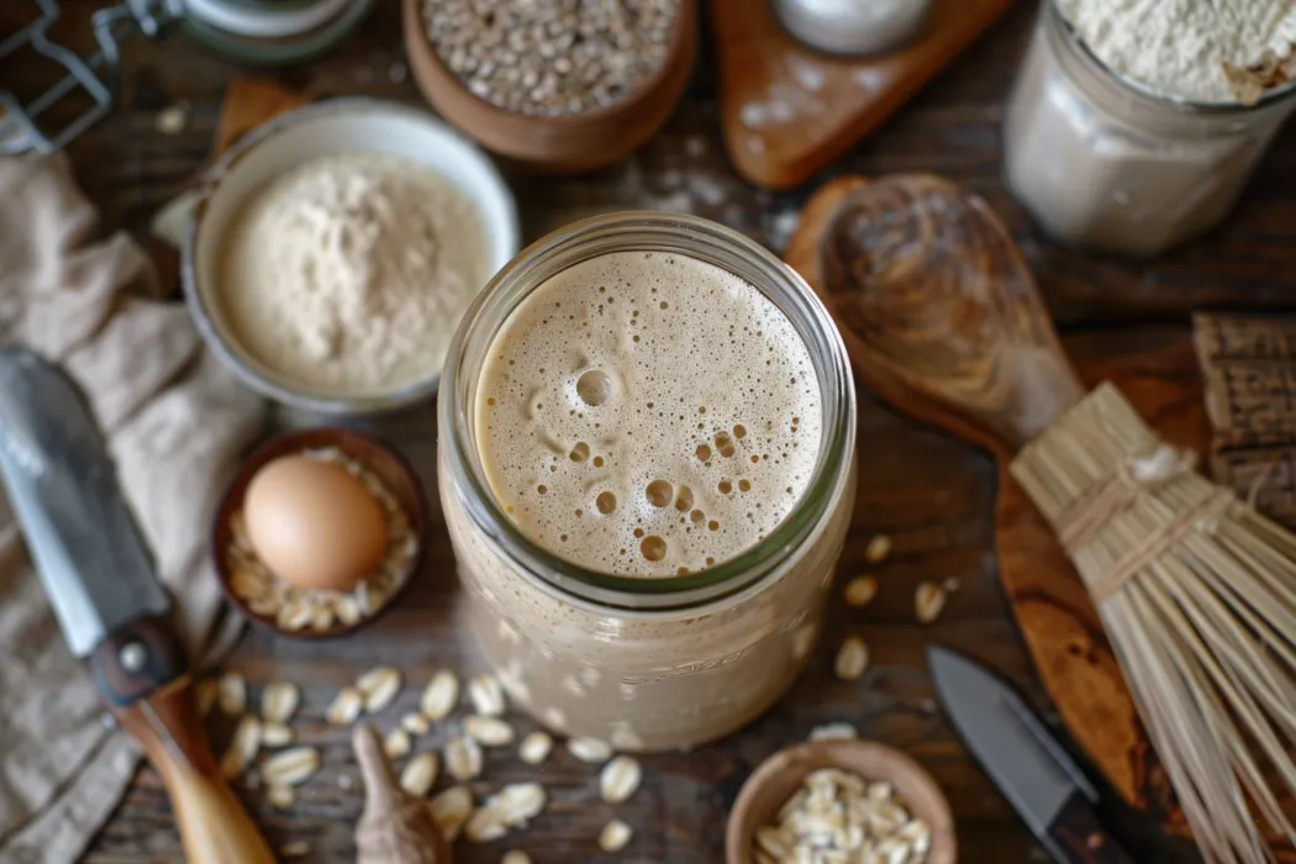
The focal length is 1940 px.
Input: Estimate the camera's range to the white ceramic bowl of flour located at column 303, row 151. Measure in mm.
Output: 674
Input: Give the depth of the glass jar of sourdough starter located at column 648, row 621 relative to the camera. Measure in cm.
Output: 50.3
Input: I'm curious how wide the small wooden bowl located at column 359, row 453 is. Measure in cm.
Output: 7.4
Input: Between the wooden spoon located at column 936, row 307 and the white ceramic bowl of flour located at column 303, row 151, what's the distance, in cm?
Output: 22.5
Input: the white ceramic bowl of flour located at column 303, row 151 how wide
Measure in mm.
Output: 110
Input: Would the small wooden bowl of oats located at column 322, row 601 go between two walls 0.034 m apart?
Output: no
